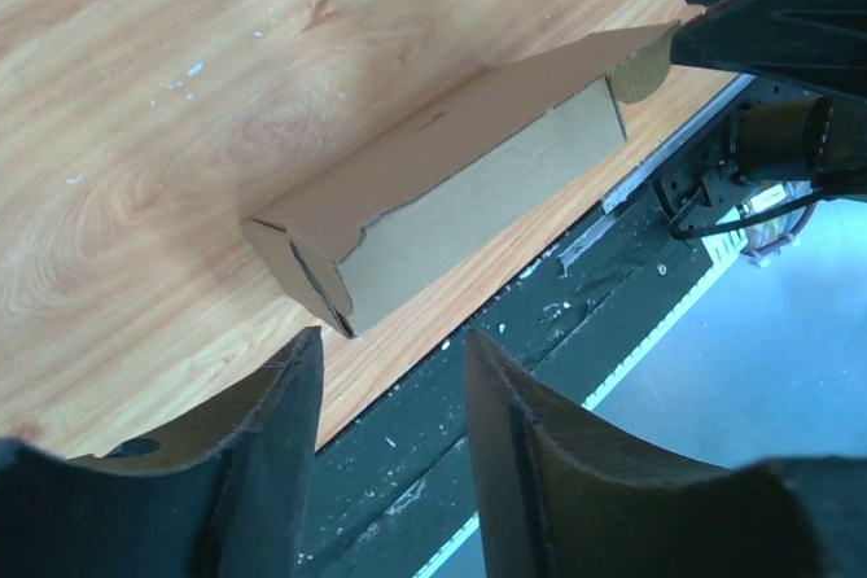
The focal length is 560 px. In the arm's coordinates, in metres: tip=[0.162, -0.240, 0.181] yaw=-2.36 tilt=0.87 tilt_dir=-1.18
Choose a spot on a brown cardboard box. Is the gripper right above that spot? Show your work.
Brown cardboard box: at (362, 235)
Spot straight below the gripper: (261, 271)
Offset right in the image ≈ 0.011 m
Offset up in the image ≈ 0.025 m
Image right, in the arm's axes = (cos(yaw), sin(yaw)) = (cos(-2.36), sin(-2.36)) = (-0.710, -0.704)
Image up, in the arm's axes = (-sin(yaw), cos(yaw)) = (0.704, -0.710)
Move = offset right × image right + offset up × image up = 0.011 × (-0.710, -0.704) + 0.025 × (0.704, -0.710) = (0.010, -0.025) m
Target = tip + move = (0.162, -0.240) + (0.010, -0.025) = (0.172, -0.265) m
Length of the move = √(0.010² + (-0.025)²) = 0.027 m
Lined up (within 0.02 m)? 0.027 ≥ 0.02, so no
